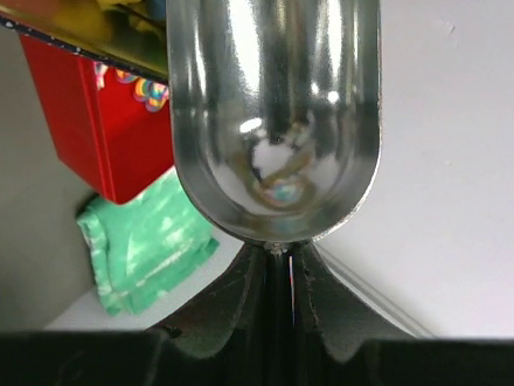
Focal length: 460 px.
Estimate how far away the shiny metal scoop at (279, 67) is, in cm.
12.3
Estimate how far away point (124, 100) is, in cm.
37.4
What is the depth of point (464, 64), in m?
0.455
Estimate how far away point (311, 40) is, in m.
0.118
